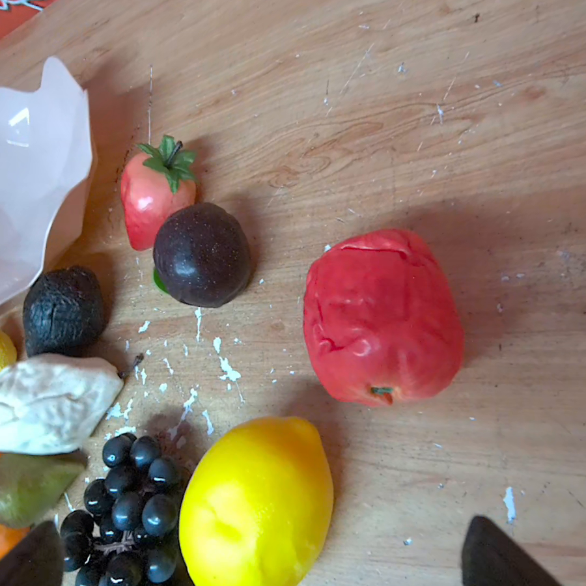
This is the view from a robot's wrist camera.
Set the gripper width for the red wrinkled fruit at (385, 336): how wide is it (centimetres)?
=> 6.4cm
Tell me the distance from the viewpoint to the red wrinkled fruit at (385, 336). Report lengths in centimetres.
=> 16.8cm
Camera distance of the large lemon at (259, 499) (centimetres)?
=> 19.0cm
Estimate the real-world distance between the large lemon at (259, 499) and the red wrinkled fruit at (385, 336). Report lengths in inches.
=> 3.4in
